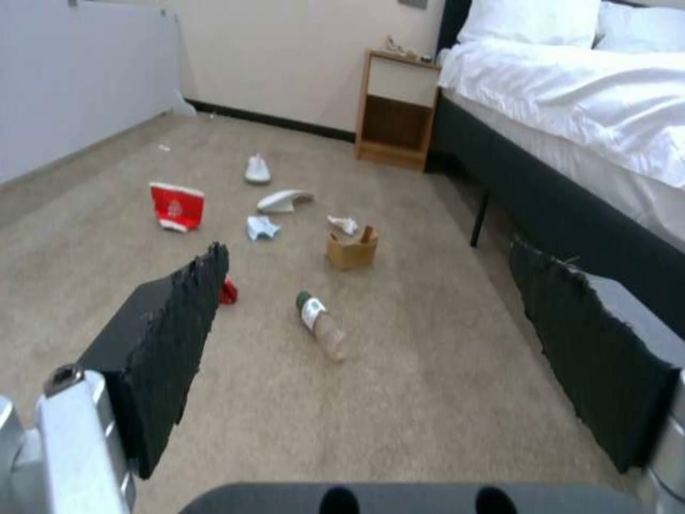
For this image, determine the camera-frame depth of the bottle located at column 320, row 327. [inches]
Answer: About 31.1 in.
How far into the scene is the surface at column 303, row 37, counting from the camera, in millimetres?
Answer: About 2093 mm.
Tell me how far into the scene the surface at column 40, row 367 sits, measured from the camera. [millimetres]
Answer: About 628 mm.
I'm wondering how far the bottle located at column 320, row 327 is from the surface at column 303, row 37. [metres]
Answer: About 1.723 m.
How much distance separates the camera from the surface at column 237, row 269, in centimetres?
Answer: About 97.6 cm.
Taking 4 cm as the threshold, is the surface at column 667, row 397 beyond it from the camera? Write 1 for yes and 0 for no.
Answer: 1
